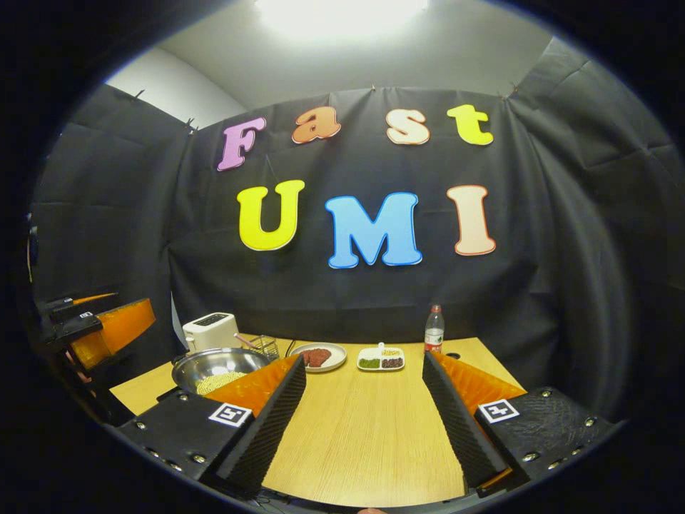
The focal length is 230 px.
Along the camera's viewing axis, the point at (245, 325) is 952 millimeters out.
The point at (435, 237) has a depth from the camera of 782 millimeters.
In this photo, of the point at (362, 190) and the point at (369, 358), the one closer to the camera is the point at (369, 358).
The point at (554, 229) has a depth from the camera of 605 millimeters.
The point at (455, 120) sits 765 millimeters from the camera.
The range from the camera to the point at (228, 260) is 955 millimeters.
